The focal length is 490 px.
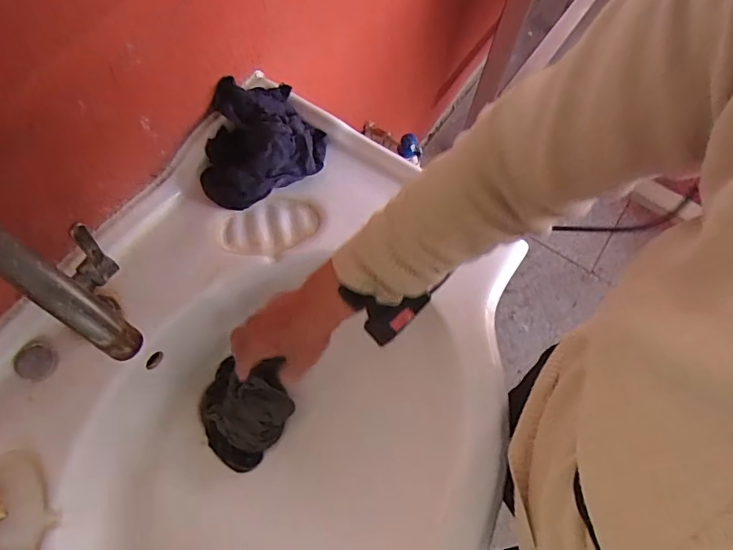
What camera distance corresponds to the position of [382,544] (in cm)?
44.5

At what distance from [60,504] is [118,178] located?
326 mm

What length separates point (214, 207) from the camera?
0.578 metres

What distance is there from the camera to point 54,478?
0.463 metres

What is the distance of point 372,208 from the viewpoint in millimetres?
569

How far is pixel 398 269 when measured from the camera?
1.353 ft

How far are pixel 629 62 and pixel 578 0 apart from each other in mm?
1456

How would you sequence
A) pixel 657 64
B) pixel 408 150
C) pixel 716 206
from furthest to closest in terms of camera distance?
pixel 408 150, pixel 657 64, pixel 716 206

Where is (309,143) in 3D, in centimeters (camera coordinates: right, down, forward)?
(-6.7, -15.4, 57.2)

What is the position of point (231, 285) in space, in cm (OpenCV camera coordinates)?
(-15.3, 1.2, 55.7)

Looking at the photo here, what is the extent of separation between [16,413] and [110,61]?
13.66 inches

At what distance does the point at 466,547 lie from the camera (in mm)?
437

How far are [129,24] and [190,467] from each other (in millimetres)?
452

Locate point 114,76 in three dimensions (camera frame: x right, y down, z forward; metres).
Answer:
(-0.228, -0.180, 0.442)

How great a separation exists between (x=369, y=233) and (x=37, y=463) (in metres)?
0.386

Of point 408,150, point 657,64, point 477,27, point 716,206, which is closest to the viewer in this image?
point 716,206

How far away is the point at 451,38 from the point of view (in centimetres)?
118.9

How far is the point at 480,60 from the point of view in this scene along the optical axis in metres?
1.394

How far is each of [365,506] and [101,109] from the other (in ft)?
1.472

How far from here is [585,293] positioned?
4.531 feet

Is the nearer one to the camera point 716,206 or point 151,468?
point 716,206

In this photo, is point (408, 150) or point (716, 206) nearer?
point (716, 206)
